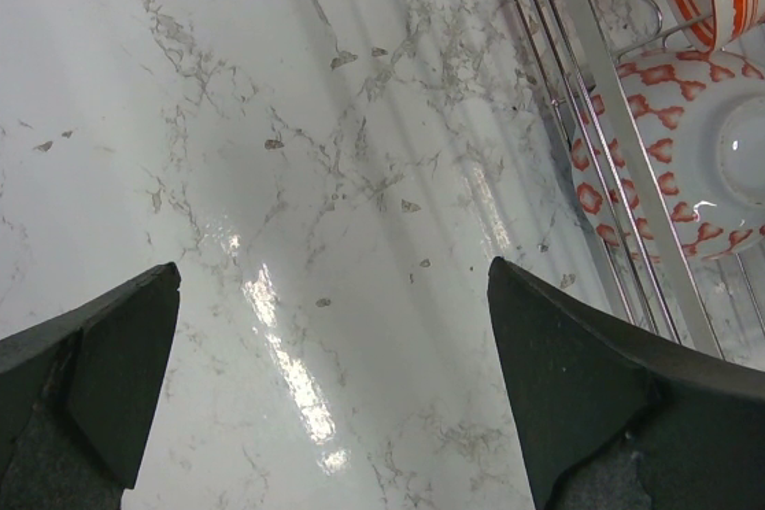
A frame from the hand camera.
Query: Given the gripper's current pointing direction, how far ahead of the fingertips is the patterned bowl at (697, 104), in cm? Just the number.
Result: 10.8
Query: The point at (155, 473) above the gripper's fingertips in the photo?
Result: no
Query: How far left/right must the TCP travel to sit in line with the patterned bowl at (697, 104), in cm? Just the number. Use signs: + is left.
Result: -16.4
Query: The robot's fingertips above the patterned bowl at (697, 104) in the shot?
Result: no
